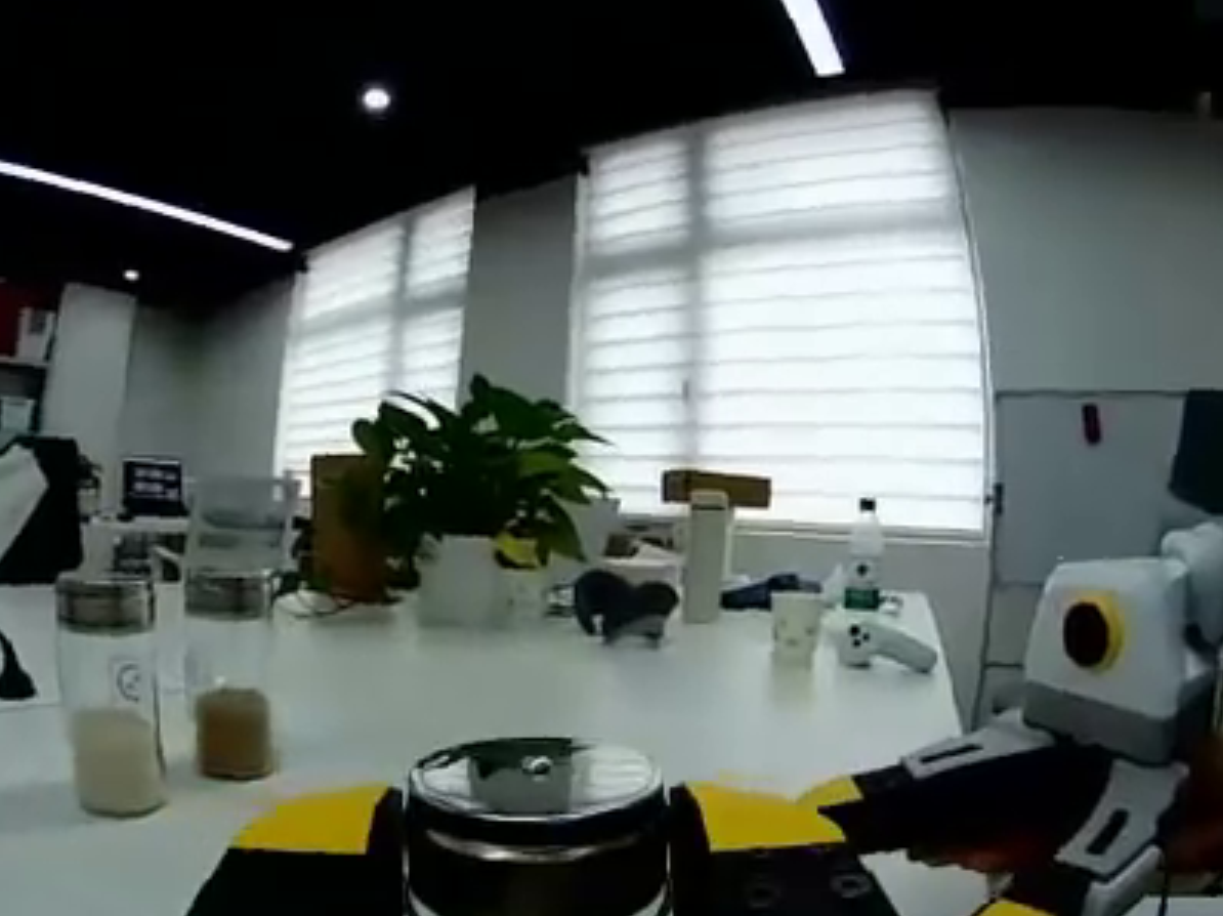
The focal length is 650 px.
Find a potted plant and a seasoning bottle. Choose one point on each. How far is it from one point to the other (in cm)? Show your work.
Potted plant: at (483, 471), depth ≈ 89.2 cm
Seasoning bottle: at (102, 610), depth ≈ 24.8 cm
Difference in the image plane ≈ 15.5 cm
Depth difference = 89.2 − 24.8 = 64.4 cm
Total distance = √(difference in the image plane² + depth difference²) = √(15.5² + 64.4²) = 66.2 cm
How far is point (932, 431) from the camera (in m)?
1.899
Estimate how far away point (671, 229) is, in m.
2.519
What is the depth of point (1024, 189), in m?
1.593
